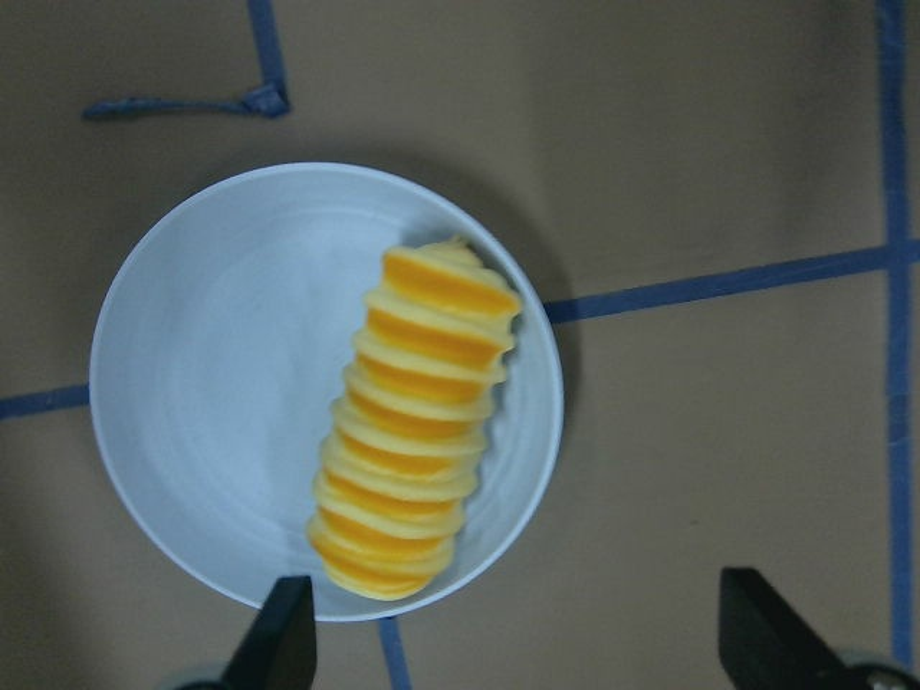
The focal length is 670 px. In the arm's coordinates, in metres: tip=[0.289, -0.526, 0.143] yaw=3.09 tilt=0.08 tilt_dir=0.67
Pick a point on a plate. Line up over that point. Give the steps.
Plate: pixel (232, 315)
Going straight down, the gripper lands at: (509, 423)
Error right in the image ≈ -0.123 m
Error up in the image ≈ 0.050 m
Image right, in the arm's axes = (cos(yaw), sin(yaw)) = (cos(3.09), sin(3.09)) = (-0.999, 0.052)
Image up, in the arm's axes = (-sin(yaw), cos(yaw)) = (-0.052, -0.999)
Move = error right × image right + error up × image up = -0.123 × (-0.999, 0.052) + 0.050 × (-0.052, -0.999) = (0.120, -0.056) m
New position = tip + move = (0.289, -0.526) + (0.120, -0.056) = (0.409, -0.582) m
Distance to move = √(0.120² + (-0.056)²) = 0.132 m
Lined up to begin with (within 0.02 m)? 0.132 ≥ 0.02, so no
